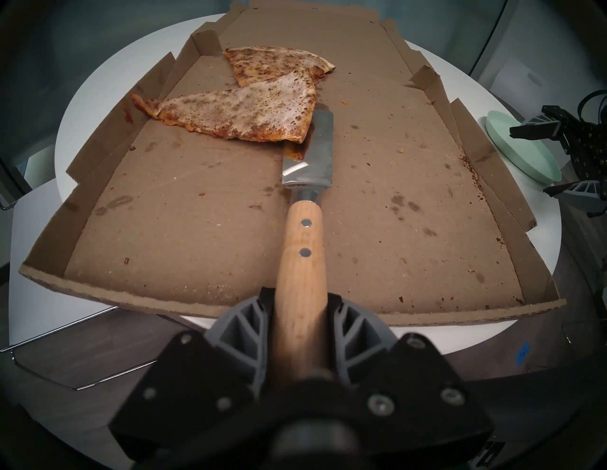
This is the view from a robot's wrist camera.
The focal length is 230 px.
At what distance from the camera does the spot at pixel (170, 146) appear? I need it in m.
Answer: around 0.225m
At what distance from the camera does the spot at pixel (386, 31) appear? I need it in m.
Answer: around 0.585m
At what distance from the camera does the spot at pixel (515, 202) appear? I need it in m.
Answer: around 0.227m
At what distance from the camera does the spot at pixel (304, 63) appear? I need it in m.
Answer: around 0.335m
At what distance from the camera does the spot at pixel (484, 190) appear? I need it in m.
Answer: around 0.262m
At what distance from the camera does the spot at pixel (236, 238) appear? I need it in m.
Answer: around 0.183m
